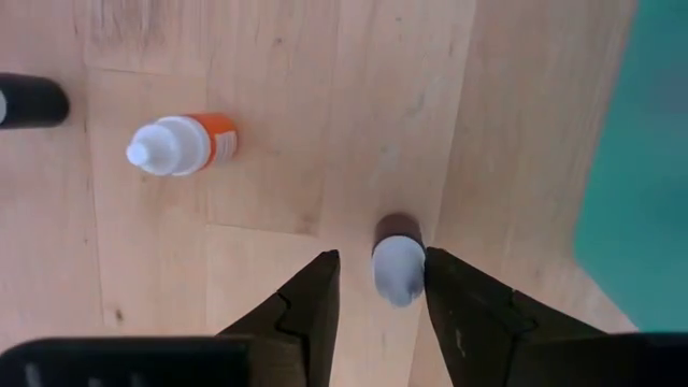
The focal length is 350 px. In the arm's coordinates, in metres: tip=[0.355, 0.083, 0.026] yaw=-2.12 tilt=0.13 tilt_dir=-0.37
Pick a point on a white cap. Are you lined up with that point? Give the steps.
White cap: at (168, 149)
Where the gripper would land: (379, 257)
Offset right in the image ≈ -0.057 m
Offset up in the image ≈ 0.034 m
Image right, in the arm's axes = (cos(yaw), sin(yaw)) = (cos(-2.12), sin(-2.12)) = (-0.522, -0.853)
Image up, in the arm's axes = (-sin(yaw), cos(yaw)) = (0.853, -0.522)
Move = offset right * image right + offset up * image up = -0.057 * (-0.522, -0.853) + 0.034 * (0.853, -0.522) = (0.059, 0.031) m
Target = tip + move = (0.355, 0.083) + (0.059, 0.031) = (0.414, 0.114) m
Distance to move = sqrt(0.059^2 + 0.031^2) = 0.067 m
Lined up (within 0.02 m)? 0.067 >= 0.02, so no
